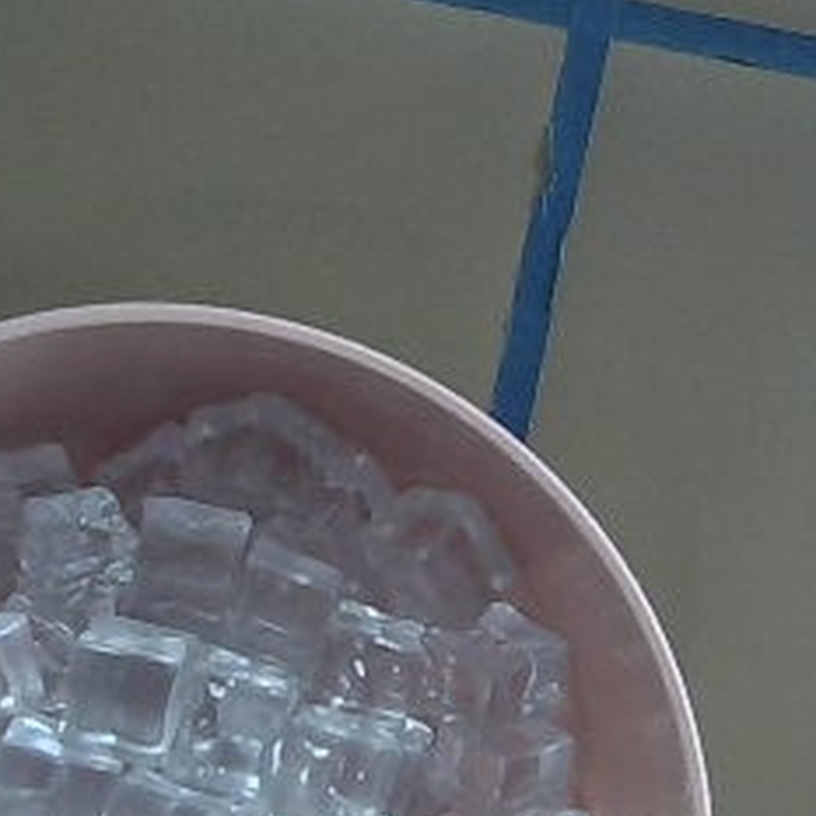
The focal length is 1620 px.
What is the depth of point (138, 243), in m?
0.39
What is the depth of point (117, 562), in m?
0.34
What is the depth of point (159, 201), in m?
0.39
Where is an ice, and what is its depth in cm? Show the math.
Position in the image: (187, 541)
Opposite edges: (173, 624), (200, 505)
Span in pixels = √((200 - 173)² + (624 - 505)²) = 122 px
True span ≈ 2.6 cm
Depth = focal length · true span / span in pixels = 1620 · 2.6 / 122 = 34.5 cm
